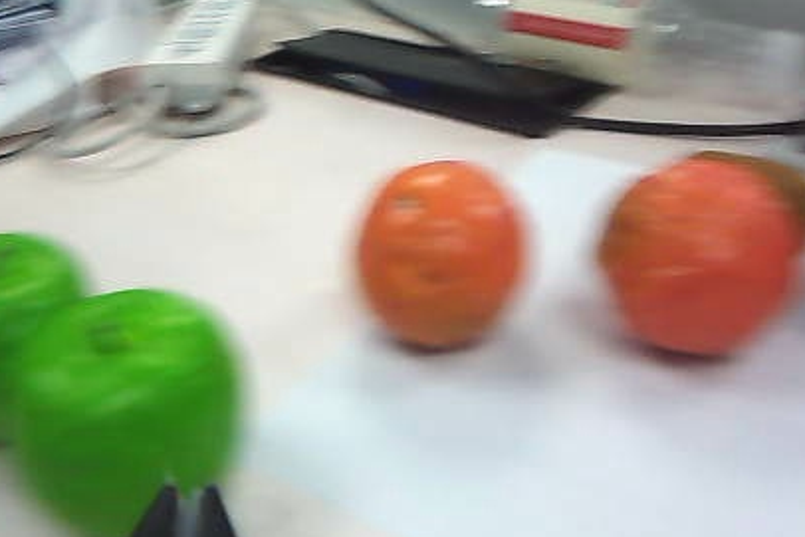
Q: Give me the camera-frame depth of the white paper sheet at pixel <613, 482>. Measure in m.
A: It's roughly 0.311 meters from the lens.
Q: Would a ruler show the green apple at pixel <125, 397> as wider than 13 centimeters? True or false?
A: False.
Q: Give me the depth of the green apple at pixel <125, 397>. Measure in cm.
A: Maybe 27.5 centimeters.
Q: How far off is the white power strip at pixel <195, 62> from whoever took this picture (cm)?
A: 62.0 centimeters, roughly.
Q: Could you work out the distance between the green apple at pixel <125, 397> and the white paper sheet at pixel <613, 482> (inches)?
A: Around 6.7 inches, point to point.
